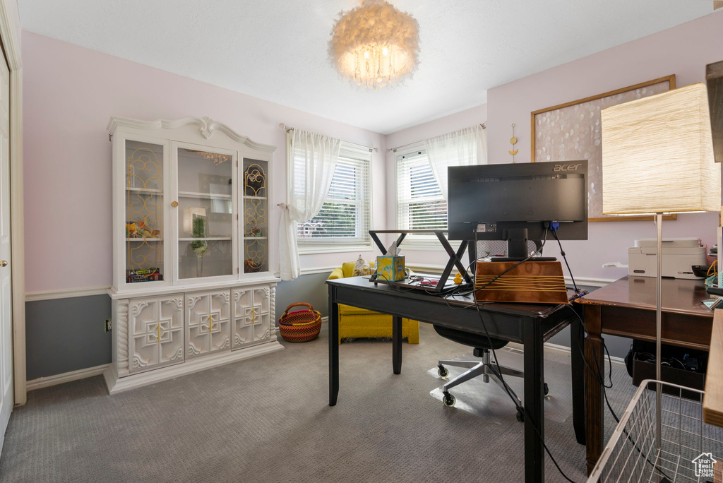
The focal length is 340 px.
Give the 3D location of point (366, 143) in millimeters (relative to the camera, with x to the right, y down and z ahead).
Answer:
(62, -1321, 4582)

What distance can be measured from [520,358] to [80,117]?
4.03 metres

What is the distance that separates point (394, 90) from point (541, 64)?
1.30 metres

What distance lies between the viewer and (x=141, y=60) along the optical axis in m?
2.80

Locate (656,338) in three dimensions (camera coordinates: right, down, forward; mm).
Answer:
(1109, 364, 1273)

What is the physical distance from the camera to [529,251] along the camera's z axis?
5.16ft

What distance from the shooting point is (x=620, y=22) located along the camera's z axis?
7.71 feet

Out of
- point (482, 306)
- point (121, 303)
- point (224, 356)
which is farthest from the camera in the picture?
point (224, 356)

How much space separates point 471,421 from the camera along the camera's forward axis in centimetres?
196

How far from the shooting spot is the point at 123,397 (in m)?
2.28

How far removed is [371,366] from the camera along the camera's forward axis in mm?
2775

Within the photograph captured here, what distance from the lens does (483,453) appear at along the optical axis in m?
1.68

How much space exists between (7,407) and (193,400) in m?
0.96

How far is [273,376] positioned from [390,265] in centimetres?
147

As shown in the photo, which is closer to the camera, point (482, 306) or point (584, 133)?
point (482, 306)

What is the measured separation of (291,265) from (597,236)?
285 cm

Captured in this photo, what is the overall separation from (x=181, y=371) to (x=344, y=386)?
1.30m

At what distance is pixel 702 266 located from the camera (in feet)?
6.57

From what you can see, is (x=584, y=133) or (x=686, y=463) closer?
(x=686, y=463)

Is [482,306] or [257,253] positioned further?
[257,253]

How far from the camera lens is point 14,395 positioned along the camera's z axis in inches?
85.3

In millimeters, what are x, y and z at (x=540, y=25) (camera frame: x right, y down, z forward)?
(1253, -1510, 2375)

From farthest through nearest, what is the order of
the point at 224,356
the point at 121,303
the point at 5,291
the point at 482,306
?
the point at 224,356 > the point at 121,303 > the point at 5,291 > the point at 482,306
